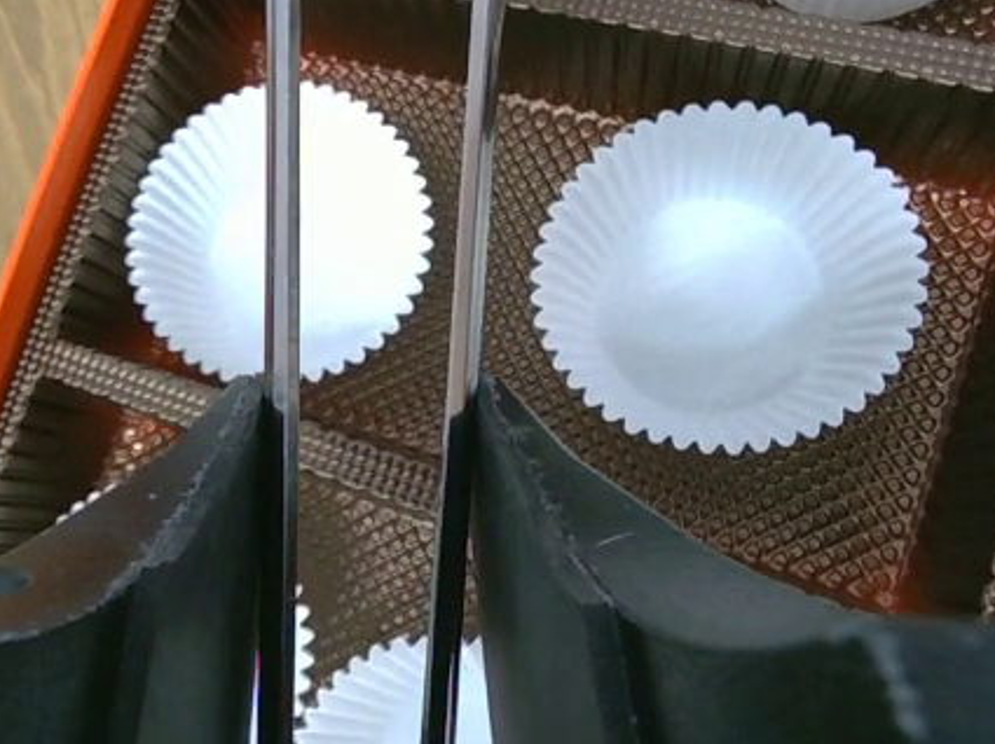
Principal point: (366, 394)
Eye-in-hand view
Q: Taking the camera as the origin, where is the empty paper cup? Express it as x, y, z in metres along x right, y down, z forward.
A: 0.072, -0.023, 0.180
